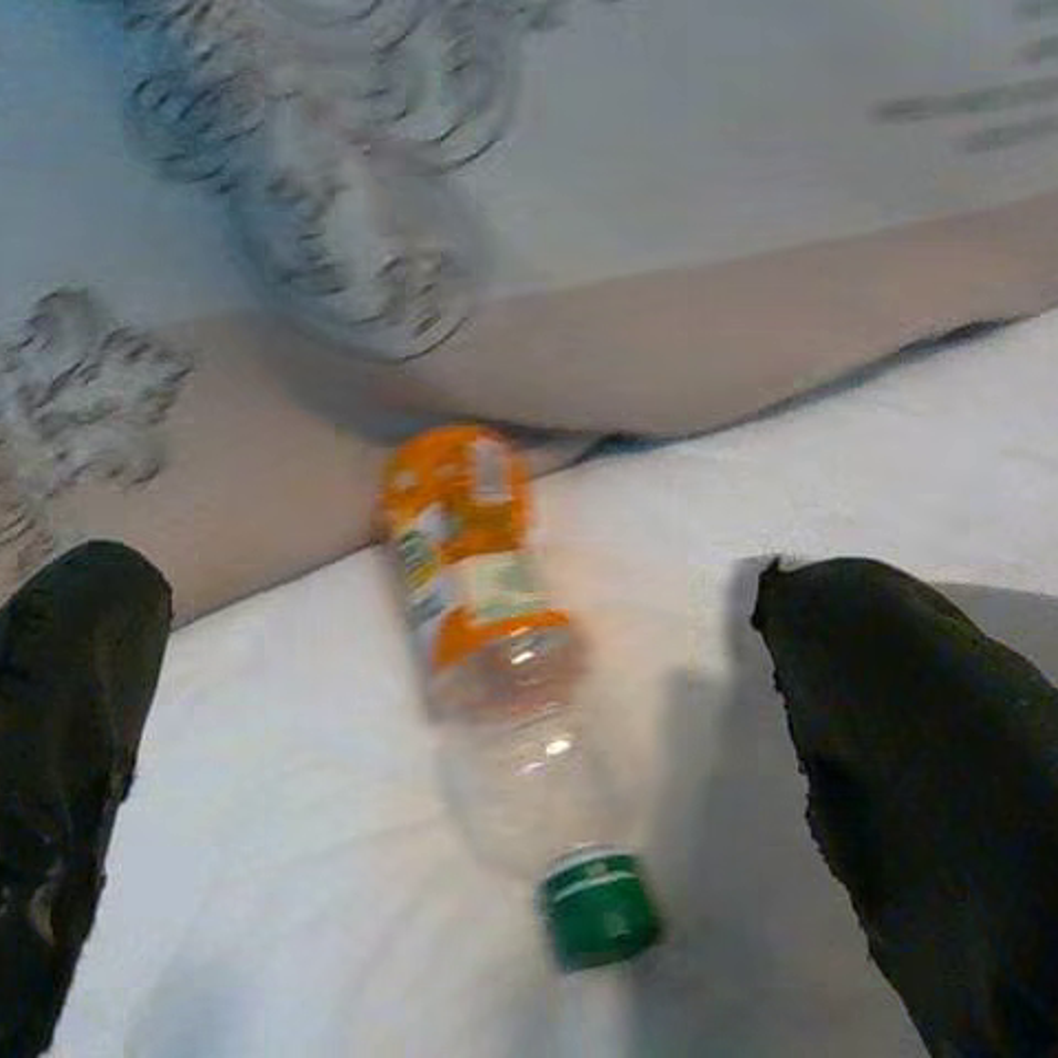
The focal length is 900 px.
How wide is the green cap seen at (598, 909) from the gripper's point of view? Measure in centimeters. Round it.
3 cm
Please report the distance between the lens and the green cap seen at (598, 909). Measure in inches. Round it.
9 in
